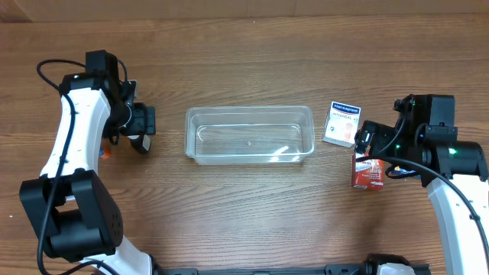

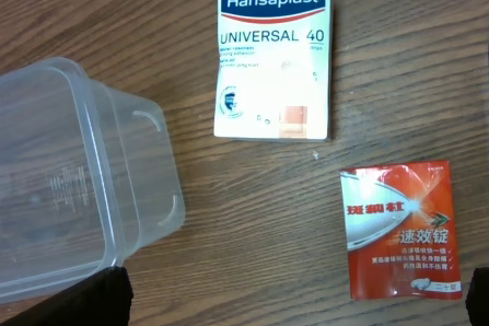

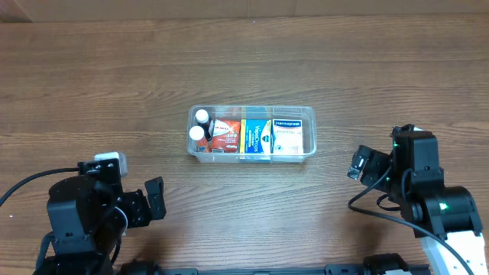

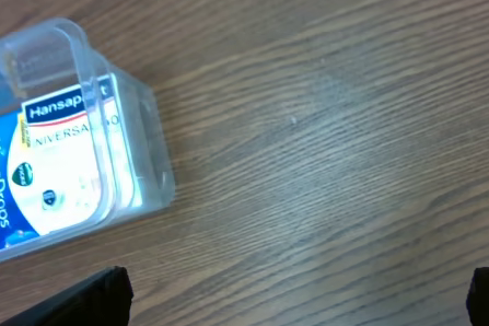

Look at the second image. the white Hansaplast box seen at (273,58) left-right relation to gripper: left
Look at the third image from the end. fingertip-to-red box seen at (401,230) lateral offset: right by 6.9 cm
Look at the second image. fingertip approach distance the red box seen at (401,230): 11.7 cm
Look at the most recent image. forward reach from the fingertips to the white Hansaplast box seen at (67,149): 16.9 cm
